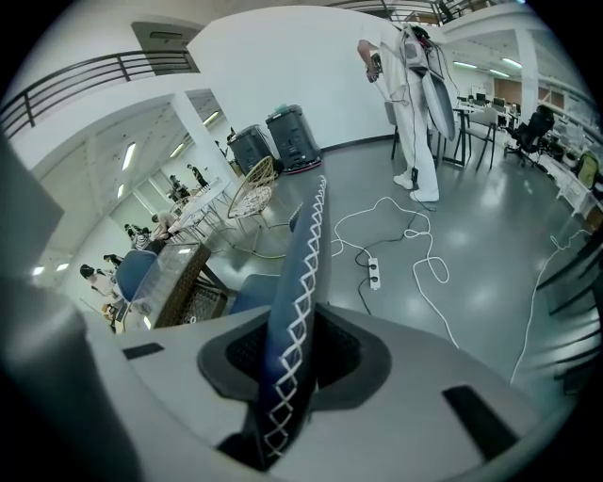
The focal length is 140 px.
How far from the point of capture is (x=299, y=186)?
2.087 metres

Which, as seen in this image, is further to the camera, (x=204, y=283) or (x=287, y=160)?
(x=287, y=160)

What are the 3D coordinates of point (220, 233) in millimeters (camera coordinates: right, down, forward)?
(-1254, -55, 2062)

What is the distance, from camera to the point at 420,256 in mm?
790

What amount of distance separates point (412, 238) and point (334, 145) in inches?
103.32

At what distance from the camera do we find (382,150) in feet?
6.624

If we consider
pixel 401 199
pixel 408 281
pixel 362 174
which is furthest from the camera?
pixel 362 174

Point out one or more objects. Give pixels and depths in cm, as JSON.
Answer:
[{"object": "power strip", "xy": [374, 274], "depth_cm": 83.8}]

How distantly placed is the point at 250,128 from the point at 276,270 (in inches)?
100.64

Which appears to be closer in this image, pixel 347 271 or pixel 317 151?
pixel 347 271

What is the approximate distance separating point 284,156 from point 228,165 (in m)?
1.203

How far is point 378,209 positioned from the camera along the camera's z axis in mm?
1206

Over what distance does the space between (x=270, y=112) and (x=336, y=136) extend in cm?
142.3

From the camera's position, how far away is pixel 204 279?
37.77 inches

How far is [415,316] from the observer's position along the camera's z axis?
596mm

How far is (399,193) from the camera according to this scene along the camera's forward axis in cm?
124.1

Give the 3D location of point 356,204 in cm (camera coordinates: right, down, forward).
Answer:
(55.5, -32.7, 135.1)

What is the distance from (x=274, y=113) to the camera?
71.97 inches
